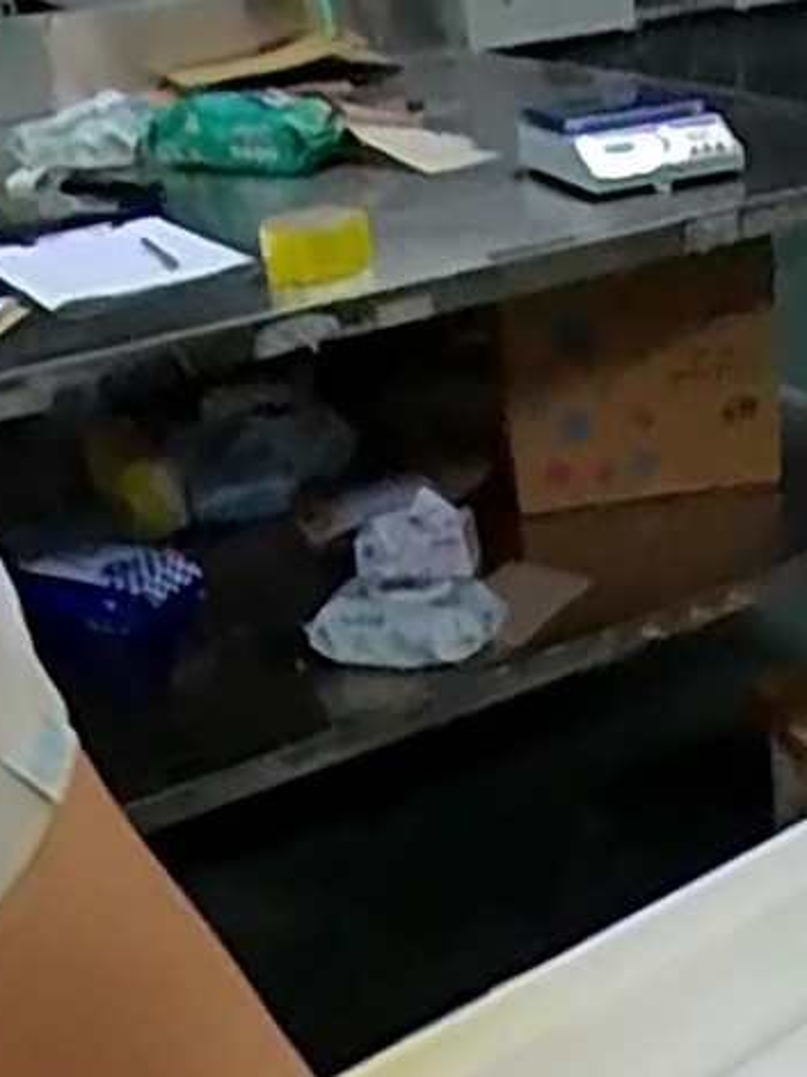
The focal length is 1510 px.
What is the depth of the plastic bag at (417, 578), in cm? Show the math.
Edges: (306, 624), (503, 623)
Real span ~ 22.8 cm
Apparent span = sqrt((503 - 306)**2 + (624 - 623)**2) = 197 px
Depth = focal length * real span / apparent span = 1510 * 22.8 / 197 = 174.8 cm
